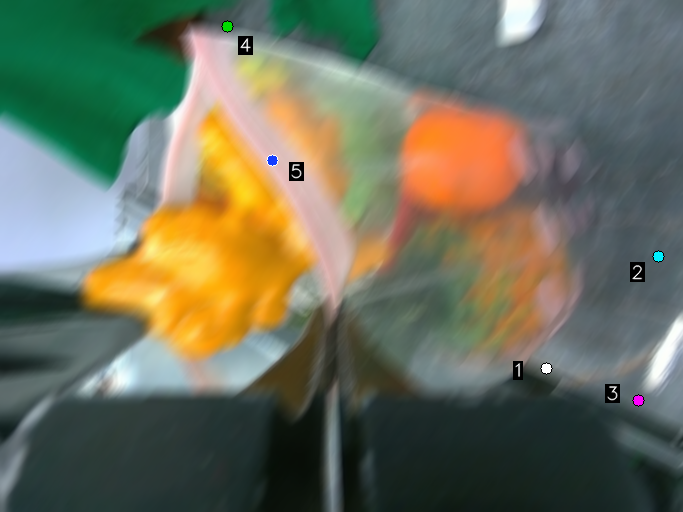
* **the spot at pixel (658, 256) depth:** 326 millimeters
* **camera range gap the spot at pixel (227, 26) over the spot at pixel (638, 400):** 258 millimeters
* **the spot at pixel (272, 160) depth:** 124 millimeters
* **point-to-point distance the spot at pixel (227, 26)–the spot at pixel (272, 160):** 586 millimeters
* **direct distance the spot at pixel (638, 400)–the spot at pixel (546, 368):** 72 millimeters
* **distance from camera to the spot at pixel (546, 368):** 387 millimeters
